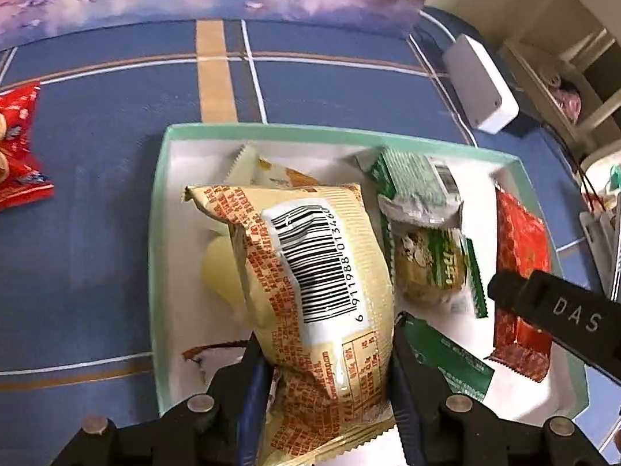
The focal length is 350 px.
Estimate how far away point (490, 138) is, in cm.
33.6
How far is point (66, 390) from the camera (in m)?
0.142
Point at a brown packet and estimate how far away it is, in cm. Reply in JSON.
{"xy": [312, 265], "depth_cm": 9.3}
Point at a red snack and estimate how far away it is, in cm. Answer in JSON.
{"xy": [520, 346], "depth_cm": 16.3}
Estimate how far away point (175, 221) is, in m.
0.197
